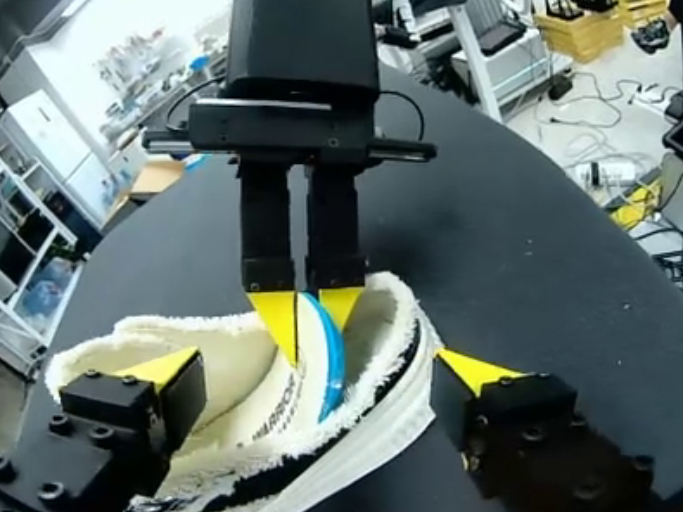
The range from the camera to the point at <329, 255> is 15.9 cm.
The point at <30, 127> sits 267.1 cm from the camera.
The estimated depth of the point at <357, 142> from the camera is 15.3 cm.
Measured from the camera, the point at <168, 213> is 52.3 cm away.
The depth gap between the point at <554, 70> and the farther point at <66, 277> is 128.3 cm.
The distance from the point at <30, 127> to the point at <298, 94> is 435.3 cm.
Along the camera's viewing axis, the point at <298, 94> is 13.6 cm out.
